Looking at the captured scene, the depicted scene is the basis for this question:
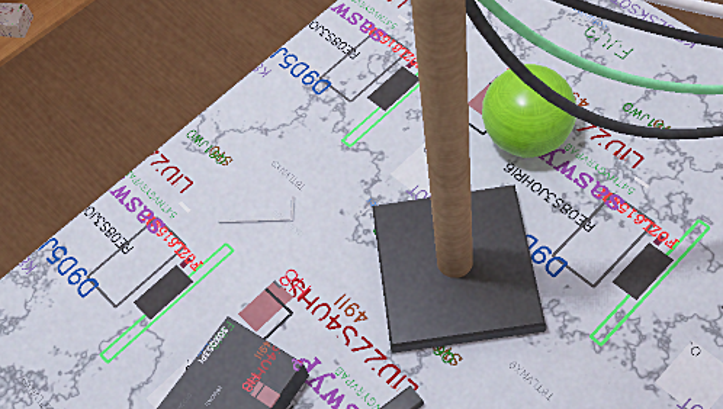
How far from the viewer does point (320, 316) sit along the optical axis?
28.38 inches

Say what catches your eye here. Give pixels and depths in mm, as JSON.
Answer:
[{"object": "box", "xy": [231, 395], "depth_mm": 669}]

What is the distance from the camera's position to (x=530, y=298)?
0.69 meters

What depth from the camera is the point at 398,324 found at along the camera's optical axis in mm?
695

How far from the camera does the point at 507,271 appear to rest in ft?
2.31

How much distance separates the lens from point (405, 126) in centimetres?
79.9

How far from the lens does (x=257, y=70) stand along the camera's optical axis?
847 millimetres

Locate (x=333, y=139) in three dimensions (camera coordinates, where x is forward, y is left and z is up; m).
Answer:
(0.801, 0.024, 0.054)

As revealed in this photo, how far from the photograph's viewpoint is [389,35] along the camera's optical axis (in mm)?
850

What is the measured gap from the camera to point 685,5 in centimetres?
48.5

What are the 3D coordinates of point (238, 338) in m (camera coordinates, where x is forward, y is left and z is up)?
(0.690, 0.089, -0.098)
